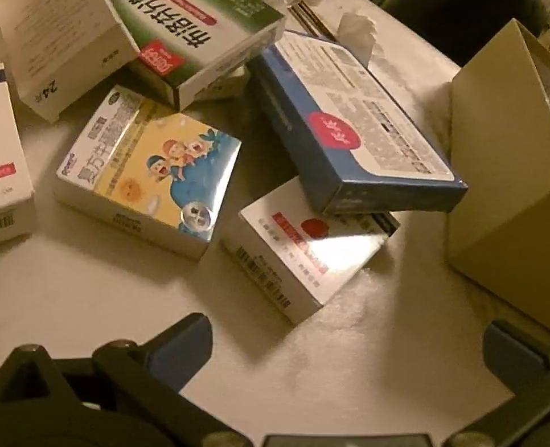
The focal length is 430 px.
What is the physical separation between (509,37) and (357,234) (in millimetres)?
307

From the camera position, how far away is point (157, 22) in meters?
0.210

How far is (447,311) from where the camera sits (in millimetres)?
259

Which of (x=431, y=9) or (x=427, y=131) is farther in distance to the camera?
(x=431, y=9)

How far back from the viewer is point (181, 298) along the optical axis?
0.616 ft

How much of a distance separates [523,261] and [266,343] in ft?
0.588

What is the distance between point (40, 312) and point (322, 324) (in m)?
0.137

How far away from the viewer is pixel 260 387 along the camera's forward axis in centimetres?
18.2

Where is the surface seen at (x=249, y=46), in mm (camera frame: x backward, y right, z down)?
(-218, -17, -96)

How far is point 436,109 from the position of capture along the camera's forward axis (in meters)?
0.394

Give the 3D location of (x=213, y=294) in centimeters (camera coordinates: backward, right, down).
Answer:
(-19.6, -2.9, 3.3)

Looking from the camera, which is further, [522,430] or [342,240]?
[342,240]

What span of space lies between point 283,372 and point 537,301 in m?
0.207

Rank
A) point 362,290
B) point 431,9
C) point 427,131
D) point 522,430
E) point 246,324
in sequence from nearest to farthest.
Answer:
point 522,430, point 246,324, point 362,290, point 427,131, point 431,9

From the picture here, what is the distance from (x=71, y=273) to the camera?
16.9 cm

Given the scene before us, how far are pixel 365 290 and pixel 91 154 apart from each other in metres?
0.163

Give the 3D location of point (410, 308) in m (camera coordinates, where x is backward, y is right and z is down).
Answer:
(-0.245, 0.081, 0.052)

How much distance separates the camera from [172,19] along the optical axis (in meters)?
0.212

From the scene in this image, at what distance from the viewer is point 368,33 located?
334mm

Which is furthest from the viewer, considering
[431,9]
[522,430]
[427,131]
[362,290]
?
[431,9]

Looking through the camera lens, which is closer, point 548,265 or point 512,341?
point 512,341

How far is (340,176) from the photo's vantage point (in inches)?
7.40

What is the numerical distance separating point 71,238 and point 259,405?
11.1 centimetres
